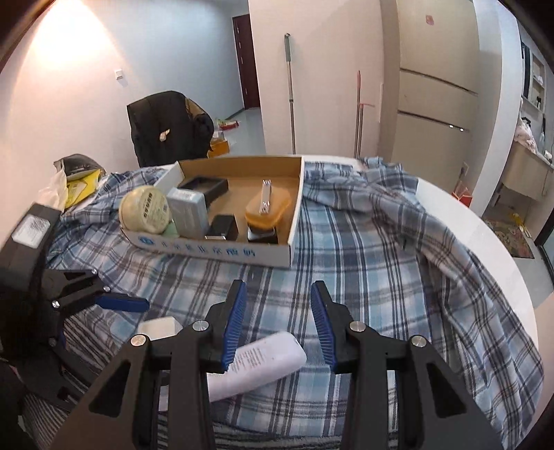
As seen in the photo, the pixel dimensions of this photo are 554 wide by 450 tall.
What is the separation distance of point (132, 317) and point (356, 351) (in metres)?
0.239

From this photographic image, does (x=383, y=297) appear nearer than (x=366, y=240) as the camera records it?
Yes

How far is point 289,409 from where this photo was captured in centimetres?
12.6

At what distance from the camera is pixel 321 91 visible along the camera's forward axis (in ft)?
4.233

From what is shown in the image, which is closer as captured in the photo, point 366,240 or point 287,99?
point 366,240

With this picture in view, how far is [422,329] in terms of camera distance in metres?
0.156

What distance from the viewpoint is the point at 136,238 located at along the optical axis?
249mm

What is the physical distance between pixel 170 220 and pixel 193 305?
0.462 feet

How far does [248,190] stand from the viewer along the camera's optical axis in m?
0.336

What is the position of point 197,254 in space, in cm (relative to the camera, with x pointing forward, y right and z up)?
(24.1, -9.4, -2.8)

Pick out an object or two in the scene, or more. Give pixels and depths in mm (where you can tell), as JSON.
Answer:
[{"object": "white square block", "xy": [158, 329], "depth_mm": 160}, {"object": "black jacket", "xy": [166, 128], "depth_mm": 1239}, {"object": "plaid shirt", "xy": [398, 249], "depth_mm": 228}, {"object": "metal clip", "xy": [265, 198], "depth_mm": 247}, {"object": "white round table", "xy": [485, 235]}, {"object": "cardboard box", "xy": [294, 222], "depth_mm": 221}]

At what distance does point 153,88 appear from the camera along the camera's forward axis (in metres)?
1.643

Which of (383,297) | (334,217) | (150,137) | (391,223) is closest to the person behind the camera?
(383,297)

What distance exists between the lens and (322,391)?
0.444 ft

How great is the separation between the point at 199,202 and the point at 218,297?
0.351 ft

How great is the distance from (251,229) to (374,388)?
0.720 feet

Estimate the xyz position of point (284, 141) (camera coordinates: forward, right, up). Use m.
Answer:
(1.653, 0.067, 0.745)

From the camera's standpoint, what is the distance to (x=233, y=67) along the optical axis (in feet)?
10.378
